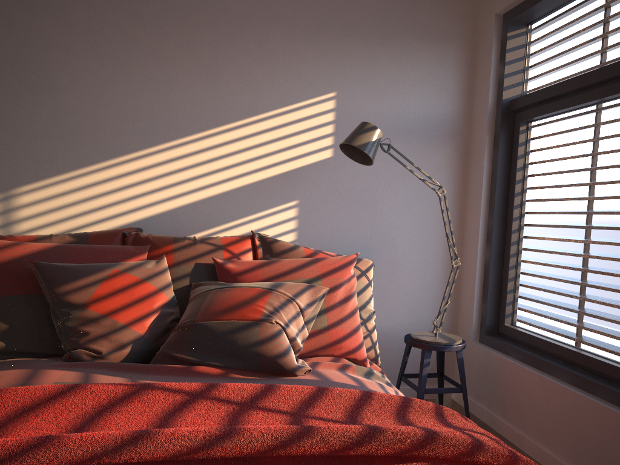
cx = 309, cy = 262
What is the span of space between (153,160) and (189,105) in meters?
0.37

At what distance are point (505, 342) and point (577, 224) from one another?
0.77 meters

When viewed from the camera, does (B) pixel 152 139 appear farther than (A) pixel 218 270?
Yes

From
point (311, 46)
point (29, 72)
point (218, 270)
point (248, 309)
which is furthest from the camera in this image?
point (311, 46)

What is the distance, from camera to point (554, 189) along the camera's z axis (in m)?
2.82

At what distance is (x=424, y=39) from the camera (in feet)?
10.6

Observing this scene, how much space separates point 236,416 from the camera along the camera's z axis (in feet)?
4.67

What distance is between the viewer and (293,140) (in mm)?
3128

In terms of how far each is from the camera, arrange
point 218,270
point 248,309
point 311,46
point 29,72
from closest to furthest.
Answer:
point 248,309 < point 218,270 < point 29,72 < point 311,46

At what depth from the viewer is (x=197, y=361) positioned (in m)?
2.06

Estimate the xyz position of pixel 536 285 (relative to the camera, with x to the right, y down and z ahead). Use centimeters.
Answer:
(124, 13, 294)

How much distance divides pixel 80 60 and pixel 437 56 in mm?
2044

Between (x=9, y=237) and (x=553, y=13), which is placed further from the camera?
(x=553, y=13)

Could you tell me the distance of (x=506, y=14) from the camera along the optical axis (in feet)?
10.1

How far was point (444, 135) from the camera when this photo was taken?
3.31 meters

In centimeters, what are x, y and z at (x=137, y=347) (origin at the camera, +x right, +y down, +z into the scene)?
(-70, 34, 216)

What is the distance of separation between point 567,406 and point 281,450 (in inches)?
68.9

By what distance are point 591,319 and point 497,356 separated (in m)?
0.59

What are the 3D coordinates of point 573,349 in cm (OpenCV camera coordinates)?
(127, 42, 259)

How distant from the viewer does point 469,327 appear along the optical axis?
330 centimetres

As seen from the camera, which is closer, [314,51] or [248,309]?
[248,309]

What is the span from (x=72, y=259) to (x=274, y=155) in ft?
4.13

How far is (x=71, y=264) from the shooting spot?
230cm
